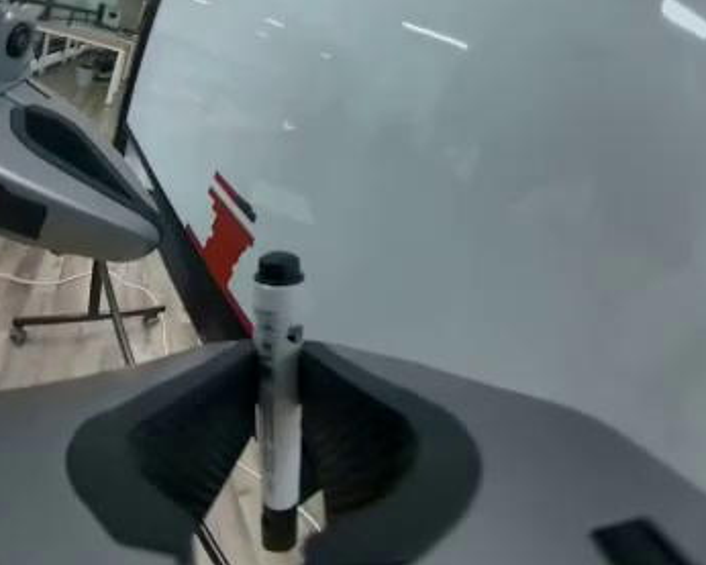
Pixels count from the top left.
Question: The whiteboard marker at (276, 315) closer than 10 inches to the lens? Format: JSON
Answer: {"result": true}

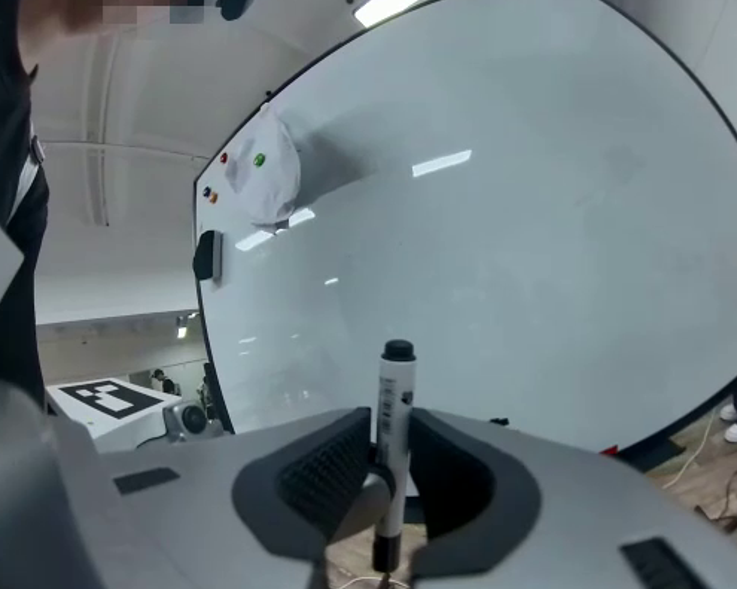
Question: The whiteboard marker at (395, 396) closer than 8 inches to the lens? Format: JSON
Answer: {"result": true}

